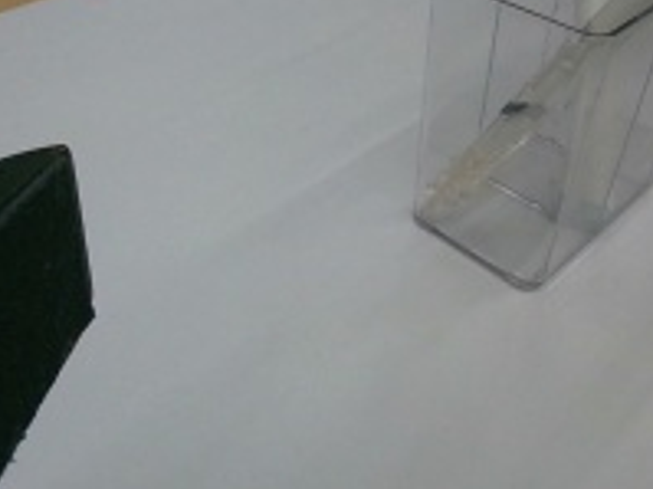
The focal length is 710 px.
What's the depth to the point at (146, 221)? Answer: 0.289 metres
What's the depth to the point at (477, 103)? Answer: 0.227 metres
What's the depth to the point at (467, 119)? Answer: 0.234 metres
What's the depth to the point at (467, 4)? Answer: 0.209 metres
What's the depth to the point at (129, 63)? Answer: 0.379 metres
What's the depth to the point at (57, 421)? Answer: 0.223 metres
